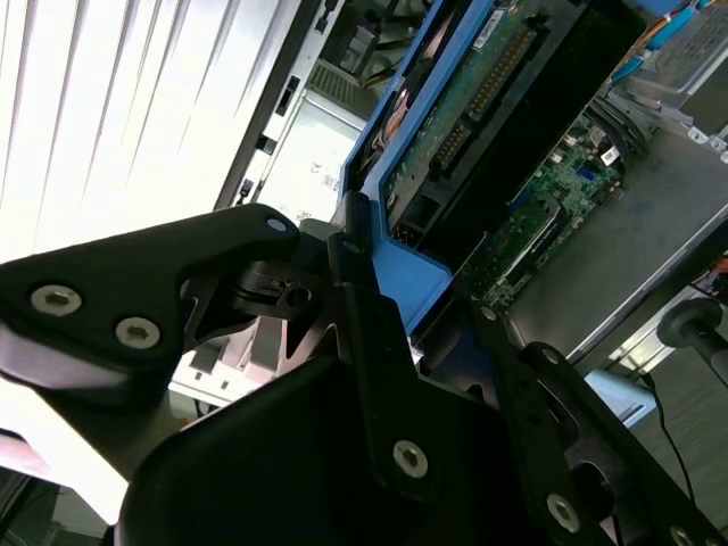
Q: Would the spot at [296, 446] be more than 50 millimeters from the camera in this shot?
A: yes
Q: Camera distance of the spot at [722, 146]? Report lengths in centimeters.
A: 31.6
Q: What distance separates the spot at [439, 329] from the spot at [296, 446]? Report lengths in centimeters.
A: 7.4
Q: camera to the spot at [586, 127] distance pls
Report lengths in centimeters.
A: 44.7
